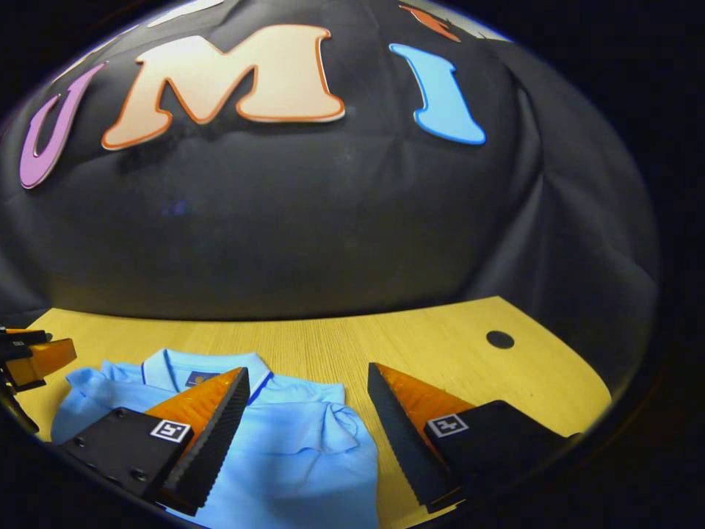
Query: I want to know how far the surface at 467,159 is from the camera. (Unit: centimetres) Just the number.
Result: 34.5
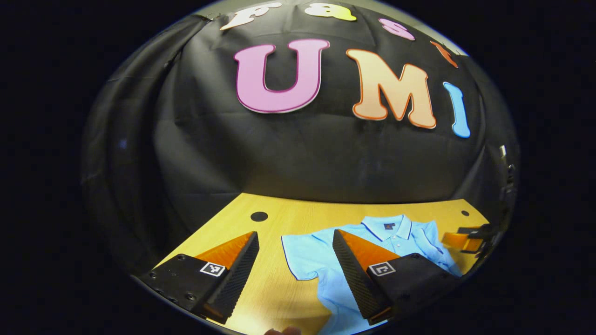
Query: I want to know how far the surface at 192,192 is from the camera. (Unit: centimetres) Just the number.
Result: 46.9
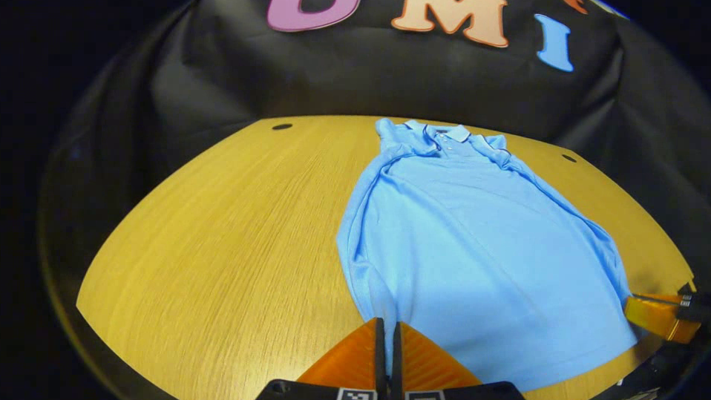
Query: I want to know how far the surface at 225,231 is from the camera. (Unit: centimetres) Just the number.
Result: 22.0
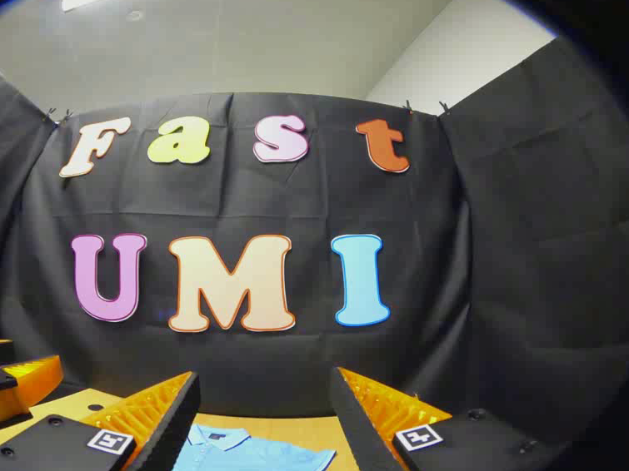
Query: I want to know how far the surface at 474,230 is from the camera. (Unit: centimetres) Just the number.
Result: 93.8
